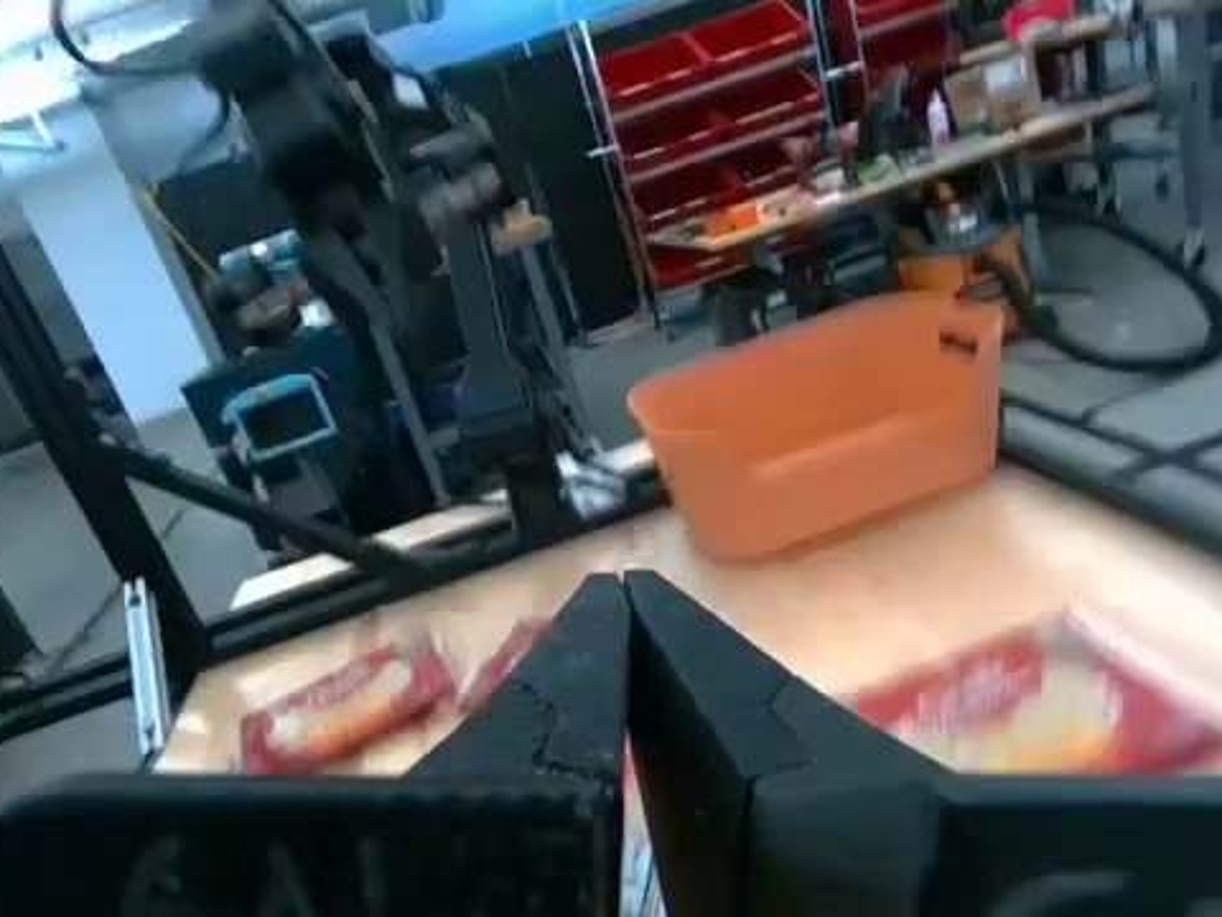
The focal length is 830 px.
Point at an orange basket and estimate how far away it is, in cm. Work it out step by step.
Pixel: (874, 447)
Opposite edges: (666, 481), (1000, 362)
Size in pixels = √((1000 − 666)² + (481 − 362)²) = 355 px
Real size ≈ 25.7 cm
Depth = focal length × real size ÷ size in pixels = 830 × 25.7 ÷ 355 = 60.1 cm
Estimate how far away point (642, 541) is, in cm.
71.4
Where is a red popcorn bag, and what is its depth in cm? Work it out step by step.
Pixel: (388, 686)
Opposite edges: (242, 763), (444, 660)
Size in pixels = √((444 − 242)² + (763 − 660)²) = 227 px
Real size ≈ 15.4 cm
Depth = focal length × real size ÷ size in pixels = 830 × 15.4 ÷ 227 = 56.3 cm
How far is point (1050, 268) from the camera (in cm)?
341.0
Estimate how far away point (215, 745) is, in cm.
62.3
